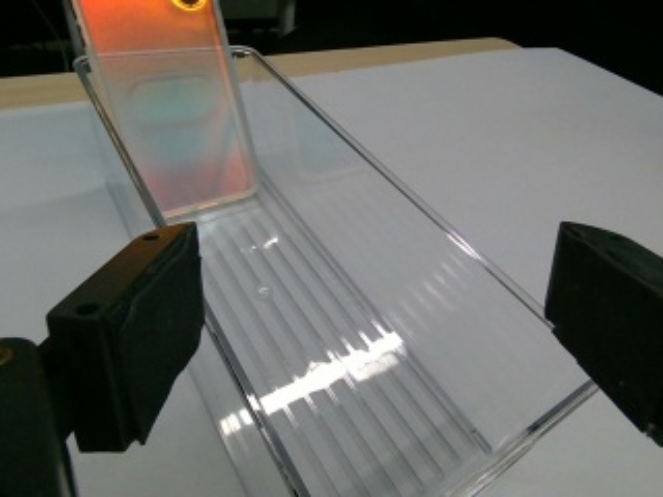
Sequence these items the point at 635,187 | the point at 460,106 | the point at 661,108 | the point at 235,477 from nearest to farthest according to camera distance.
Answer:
the point at 235,477 < the point at 635,187 < the point at 460,106 < the point at 661,108

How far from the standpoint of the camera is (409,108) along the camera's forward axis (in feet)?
1.36

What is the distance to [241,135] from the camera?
0.900ft

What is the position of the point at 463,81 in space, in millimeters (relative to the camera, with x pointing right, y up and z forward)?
(144, 183, 486)

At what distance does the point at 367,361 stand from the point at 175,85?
18.5cm

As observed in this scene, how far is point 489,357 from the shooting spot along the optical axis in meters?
0.22

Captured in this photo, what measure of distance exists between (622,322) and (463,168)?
0.29 m

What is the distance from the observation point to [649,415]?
2.91 inches

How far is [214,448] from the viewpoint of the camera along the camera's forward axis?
17.3 cm

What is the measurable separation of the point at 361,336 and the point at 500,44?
25.09 inches

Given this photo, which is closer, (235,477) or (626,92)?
(235,477)

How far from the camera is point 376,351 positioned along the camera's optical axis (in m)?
0.22

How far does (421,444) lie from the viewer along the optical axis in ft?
0.61

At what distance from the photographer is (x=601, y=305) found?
0.09m

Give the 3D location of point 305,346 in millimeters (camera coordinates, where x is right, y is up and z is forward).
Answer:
(-12, -46, 212)

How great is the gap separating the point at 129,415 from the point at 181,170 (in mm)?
209

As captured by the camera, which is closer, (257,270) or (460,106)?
(257,270)
